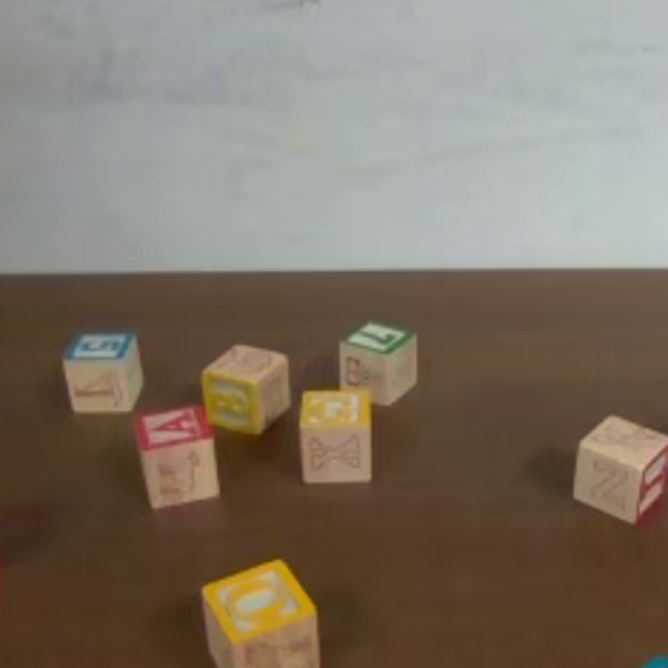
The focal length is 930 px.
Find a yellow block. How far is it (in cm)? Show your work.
Position in the image: (258, 600)
Edge pixels: (217, 616), (298, 587)
Size in the image = √((298 - 217)² + (616 - 587)²) = 86 px
Physical size ≈ 2.8 cm
Depth = focal length × physical size / size in the image = 930 × 2.8 / 86 = 30.3 cm
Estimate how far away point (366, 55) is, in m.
0.563
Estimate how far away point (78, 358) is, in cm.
45.8
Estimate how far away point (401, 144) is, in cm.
59.1
